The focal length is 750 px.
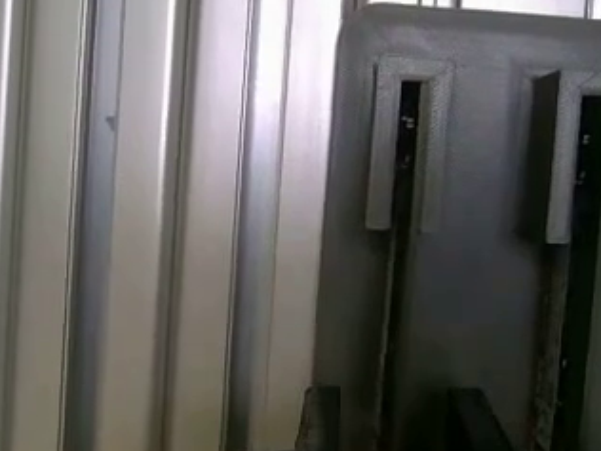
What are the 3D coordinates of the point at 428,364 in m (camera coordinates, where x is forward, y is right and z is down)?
(0.174, 0.030, 0.032)

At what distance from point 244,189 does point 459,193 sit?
5.1 cm

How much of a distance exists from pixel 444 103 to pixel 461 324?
5.3cm

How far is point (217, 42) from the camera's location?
17.7 cm

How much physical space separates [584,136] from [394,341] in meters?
0.063

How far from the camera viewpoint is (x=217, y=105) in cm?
17.8

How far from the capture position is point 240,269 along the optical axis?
18.2 cm

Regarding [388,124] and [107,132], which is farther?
[107,132]

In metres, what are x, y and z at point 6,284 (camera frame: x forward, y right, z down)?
(0.185, -0.071, 0.014)

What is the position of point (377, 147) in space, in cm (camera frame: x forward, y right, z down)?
(15.4, 1.6, -1.6)

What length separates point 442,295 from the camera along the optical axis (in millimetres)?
172

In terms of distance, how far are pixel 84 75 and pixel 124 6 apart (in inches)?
0.74

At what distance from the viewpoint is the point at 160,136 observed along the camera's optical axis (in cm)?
17.9

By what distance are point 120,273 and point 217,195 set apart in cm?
3.0

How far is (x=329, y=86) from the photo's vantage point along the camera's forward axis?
0.574 feet

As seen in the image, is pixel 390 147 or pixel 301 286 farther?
pixel 301 286

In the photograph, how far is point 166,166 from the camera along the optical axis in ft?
0.589

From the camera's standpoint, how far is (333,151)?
0.570 ft

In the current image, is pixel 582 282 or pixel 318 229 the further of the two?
pixel 318 229

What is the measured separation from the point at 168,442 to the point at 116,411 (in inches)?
0.57

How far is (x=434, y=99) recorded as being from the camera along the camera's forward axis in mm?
149
